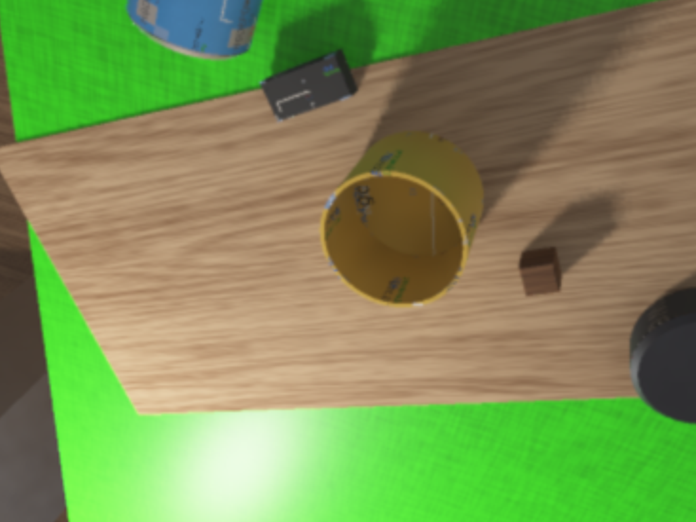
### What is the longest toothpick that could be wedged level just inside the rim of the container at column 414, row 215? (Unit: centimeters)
7.9 cm.

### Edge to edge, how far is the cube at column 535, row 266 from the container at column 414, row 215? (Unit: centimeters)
3.2 cm.

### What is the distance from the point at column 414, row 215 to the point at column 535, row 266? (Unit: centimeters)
8.1 cm.

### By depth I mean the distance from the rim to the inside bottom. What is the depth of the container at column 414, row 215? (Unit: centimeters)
5.7 cm.

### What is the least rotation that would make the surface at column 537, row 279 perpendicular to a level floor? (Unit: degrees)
90 degrees.

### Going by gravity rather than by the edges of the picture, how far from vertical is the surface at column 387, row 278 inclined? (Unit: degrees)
0 degrees.

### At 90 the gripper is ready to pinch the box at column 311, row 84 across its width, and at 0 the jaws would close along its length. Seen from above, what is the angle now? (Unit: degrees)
21 degrees.

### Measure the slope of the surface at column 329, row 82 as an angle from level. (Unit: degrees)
0 degrees.

